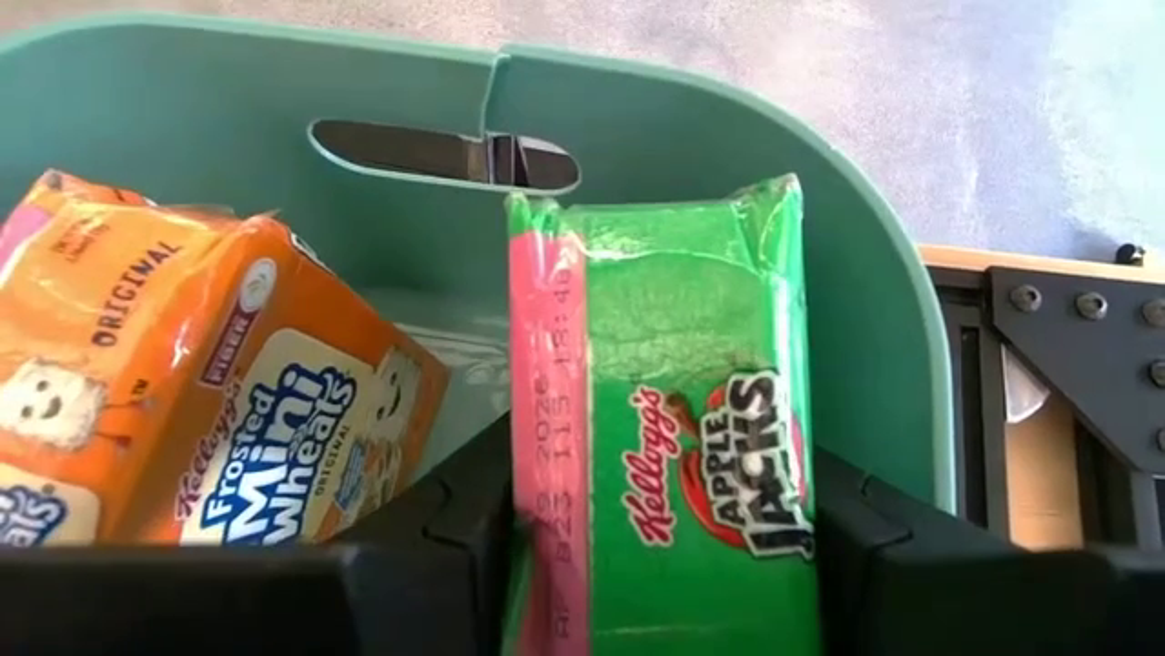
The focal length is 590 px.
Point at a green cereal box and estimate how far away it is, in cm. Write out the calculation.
Position in the image: (683, 454)
Edges: (513, 416), (809, 415)
Apparent size = √((809 - 513)² + (416 - 415)²) = 296 px
Real size ≈ 3.5 cm
Distance from the camera = focal length × real size / apparent size = 590 × 3.5 / 296 = 7.0 cm
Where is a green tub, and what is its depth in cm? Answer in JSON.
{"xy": [239, 92], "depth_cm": 11.6}
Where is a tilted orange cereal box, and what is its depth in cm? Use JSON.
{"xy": [201, 401], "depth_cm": 9.3}
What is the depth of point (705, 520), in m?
0.067
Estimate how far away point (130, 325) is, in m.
0.085
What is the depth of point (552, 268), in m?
0.073
